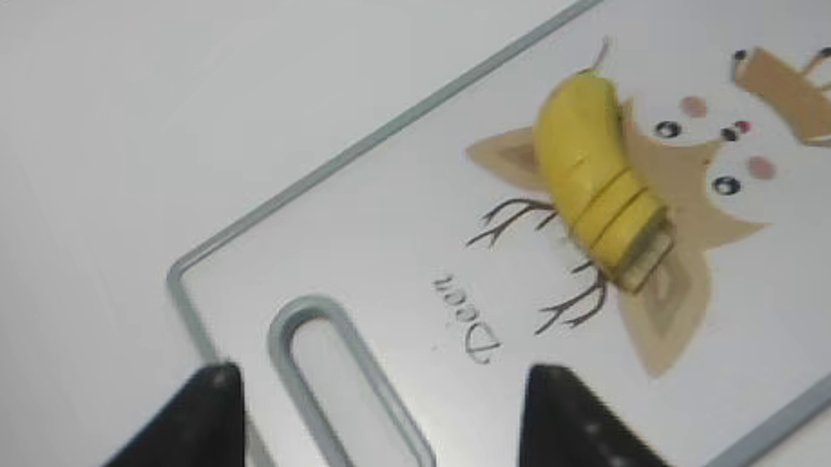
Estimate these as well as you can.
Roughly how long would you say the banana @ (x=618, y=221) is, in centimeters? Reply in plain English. The longest measurement of the banana @ (x=618, y=221) is around 10 cm.
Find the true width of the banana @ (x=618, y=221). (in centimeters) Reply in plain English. The estimated width of the banana @ (x=618, y=221) is 4 cm.
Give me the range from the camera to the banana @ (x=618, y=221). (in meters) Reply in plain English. The banana @ (x=618, y=221) lies at roughly 0.37 m from the camera.
